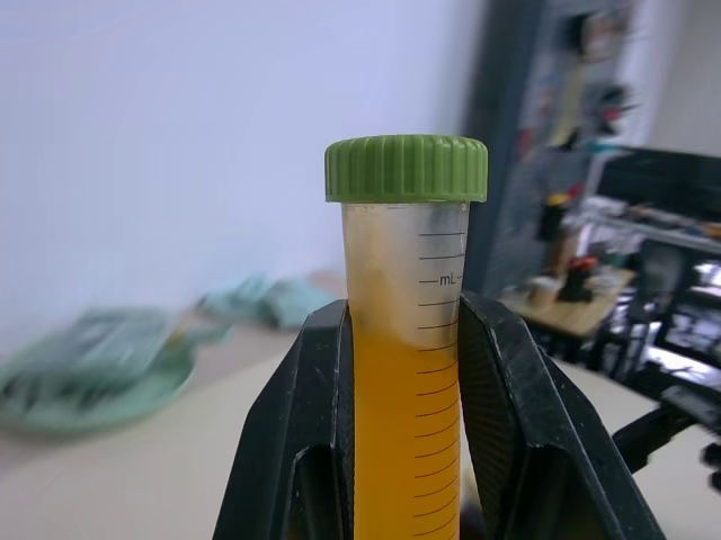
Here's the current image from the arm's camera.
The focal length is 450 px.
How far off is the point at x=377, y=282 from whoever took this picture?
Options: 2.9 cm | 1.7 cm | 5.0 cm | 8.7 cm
8.7 cm

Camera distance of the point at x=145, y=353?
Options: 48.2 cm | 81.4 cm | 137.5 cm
48.2 cm

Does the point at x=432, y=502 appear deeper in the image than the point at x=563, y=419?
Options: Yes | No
Yes

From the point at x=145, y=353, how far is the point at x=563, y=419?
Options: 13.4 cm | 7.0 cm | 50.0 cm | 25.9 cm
50.0 cm

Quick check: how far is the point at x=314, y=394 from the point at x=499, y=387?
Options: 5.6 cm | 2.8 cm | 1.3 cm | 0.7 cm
2.8 cm

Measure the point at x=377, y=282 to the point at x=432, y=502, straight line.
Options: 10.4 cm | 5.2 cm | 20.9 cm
5.2 cm

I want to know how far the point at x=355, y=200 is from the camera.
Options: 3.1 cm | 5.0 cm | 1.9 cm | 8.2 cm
8.2 cm

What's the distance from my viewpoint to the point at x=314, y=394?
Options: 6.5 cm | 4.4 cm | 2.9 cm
6.5 cm

